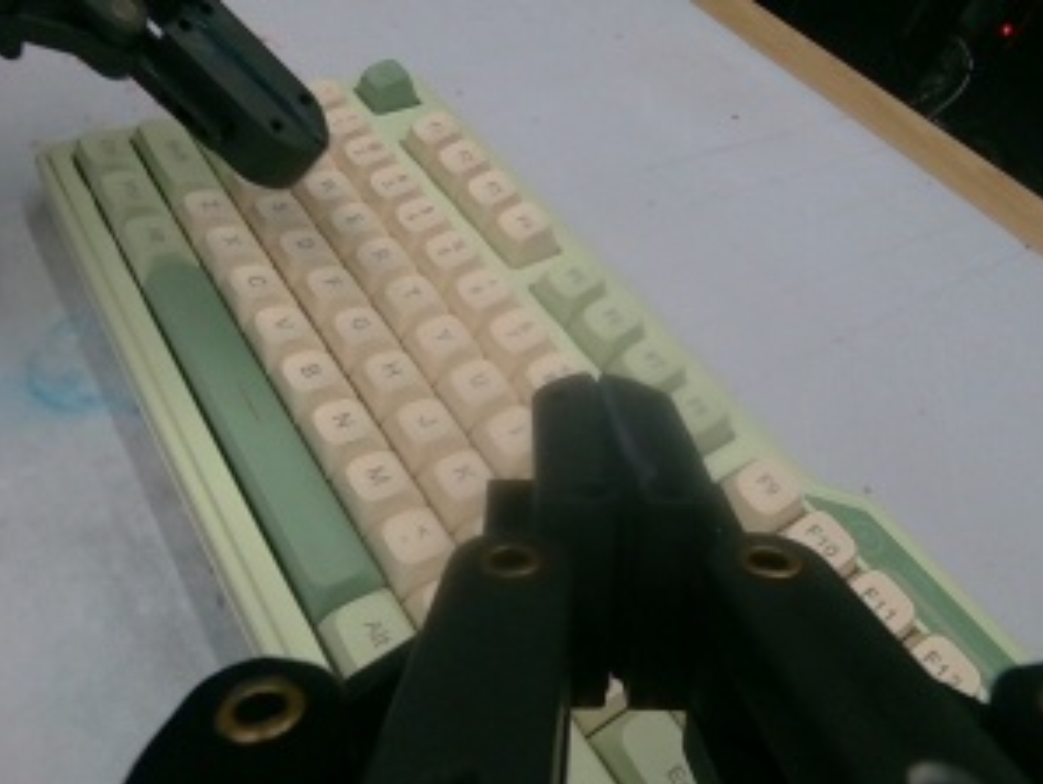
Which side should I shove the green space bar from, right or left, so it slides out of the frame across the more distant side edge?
left
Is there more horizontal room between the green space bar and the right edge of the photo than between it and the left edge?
yes
